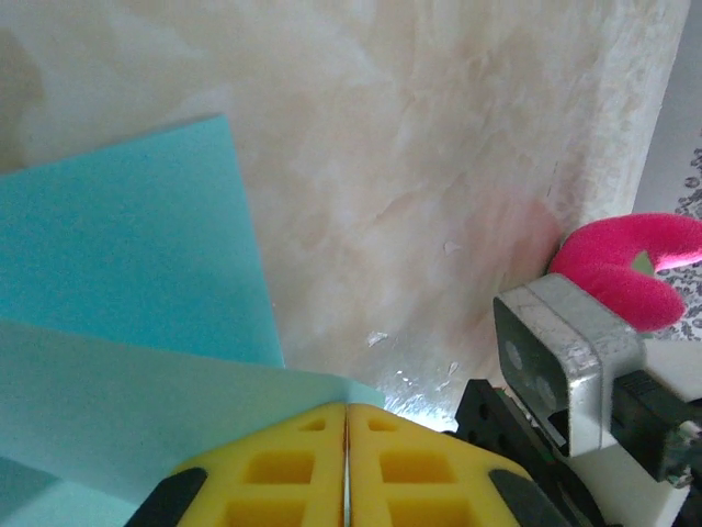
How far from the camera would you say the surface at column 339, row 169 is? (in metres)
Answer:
About 0.116 m
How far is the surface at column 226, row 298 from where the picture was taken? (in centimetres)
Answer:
About 9.8 cm
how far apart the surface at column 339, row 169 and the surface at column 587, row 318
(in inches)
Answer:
About 3.2 in
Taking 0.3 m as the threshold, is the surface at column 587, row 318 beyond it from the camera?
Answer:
No
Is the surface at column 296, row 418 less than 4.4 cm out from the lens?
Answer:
No
